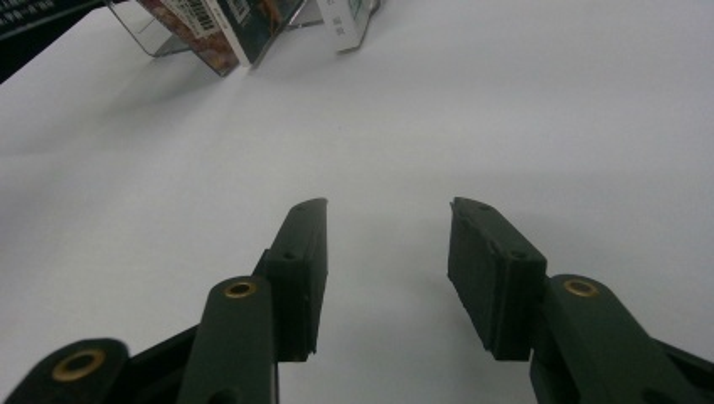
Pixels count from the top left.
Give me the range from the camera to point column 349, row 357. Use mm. Depth: 114 mm.
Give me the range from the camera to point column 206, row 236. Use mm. Depth: 168 mm.
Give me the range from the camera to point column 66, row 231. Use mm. Depth: 206 mm.
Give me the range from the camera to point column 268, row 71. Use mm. Depth: 251 mm.
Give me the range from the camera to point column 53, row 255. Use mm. Depth: 196 mm.
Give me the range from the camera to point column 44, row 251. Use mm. Depth: 200 mm.
